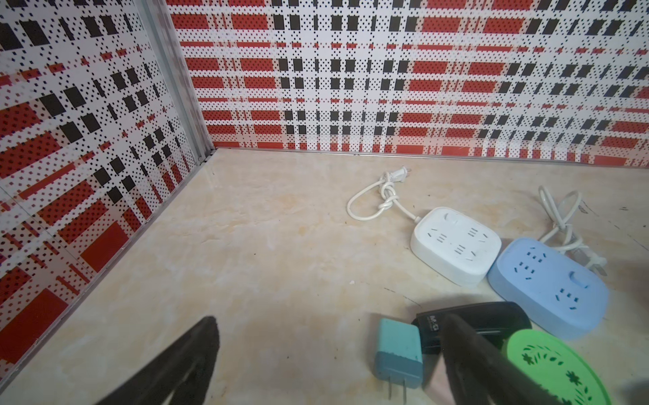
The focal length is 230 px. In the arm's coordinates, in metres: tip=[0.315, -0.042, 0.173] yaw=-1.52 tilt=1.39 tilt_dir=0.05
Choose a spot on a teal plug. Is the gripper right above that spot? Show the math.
Teal plug: at (397, 360)
Where the gripper would land: below the image
Gap right in the image ~ 0.065 m
Gap up in the image ~ 0.039 m
Image right, in the arm's axes = (cos(yaw), sin(yaw)) = (cos(-1.52), sin(-1.52)) = (0.051, -0.999)
Image up, in the arm's axes = (-sin(yaw), cos(yaw)) = (0.999, 0.051)
Move = gap right * image right + gap up * image up = 0.065 * (0.051, -0.999) + 0.039 * (0.999, 0.051) = (0.042, -0.063) m
Goal = tip + move = (0.315, -0.042) + (0.042, -0.063) = (0.357, -0.105) m
Length of the move = sqrt(0.042**2 + (-0.063)**2) = 0.076 m
Lined up (within 0.02 m)? 0.076 >= 0.02, so no
